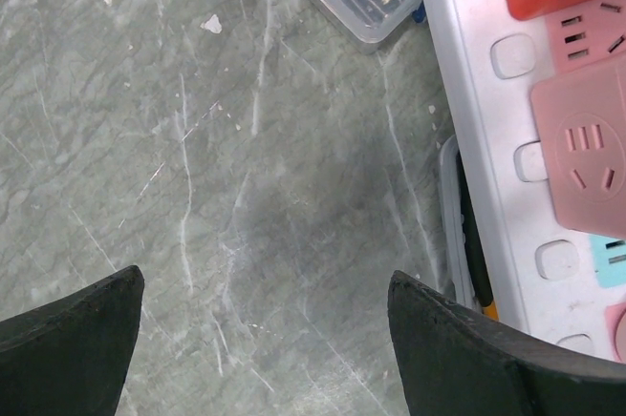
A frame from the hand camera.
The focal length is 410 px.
Prompt: After a quarter turn to the left, which edge would the pink plug located at <611, 107> be closer to, the top or bottom?
Response: top

Prompt: If someone wants the gripper to touch the white power strip located at <551, 298>, which way, right or left, should they move it in the camera's view?
Response: right

